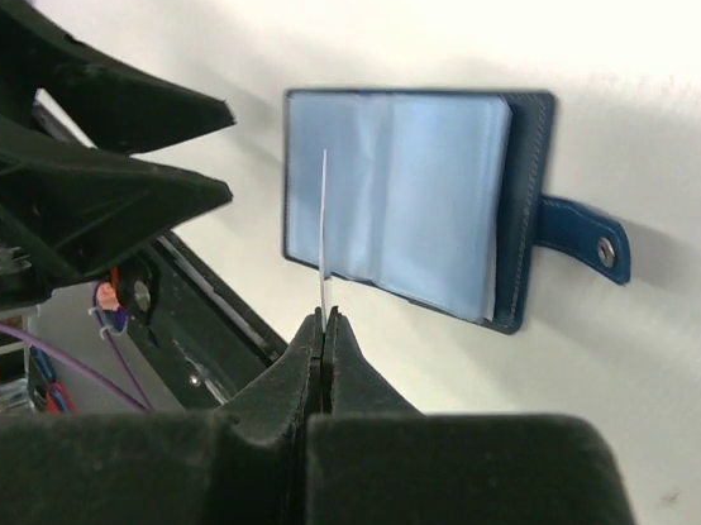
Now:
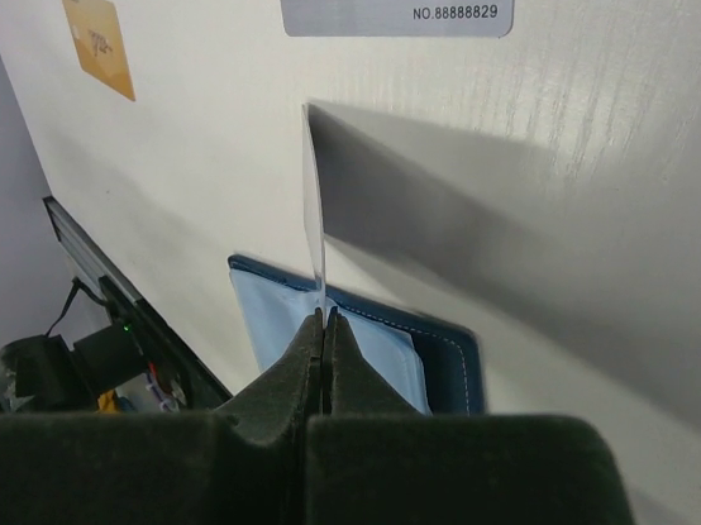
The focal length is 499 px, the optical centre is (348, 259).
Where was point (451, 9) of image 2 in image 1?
out of view
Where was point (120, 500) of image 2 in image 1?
on the gripper
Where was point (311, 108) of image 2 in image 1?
out of view
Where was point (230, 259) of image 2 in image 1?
[287, 94]
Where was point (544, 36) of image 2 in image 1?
out of view
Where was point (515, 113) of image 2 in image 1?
out of view
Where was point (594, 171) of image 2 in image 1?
out of view
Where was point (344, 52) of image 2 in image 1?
out of view
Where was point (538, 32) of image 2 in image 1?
out of view
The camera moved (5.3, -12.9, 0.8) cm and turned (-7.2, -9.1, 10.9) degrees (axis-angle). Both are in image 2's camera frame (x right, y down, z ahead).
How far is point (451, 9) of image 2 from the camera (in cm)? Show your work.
In image 1: out of view, so can't triangulate
Estimated depth ≈ 12.1 cm
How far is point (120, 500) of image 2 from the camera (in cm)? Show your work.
In image 1: it moves with the camera, so can't triangulate
Estimated depth ≈ 3.1 cm
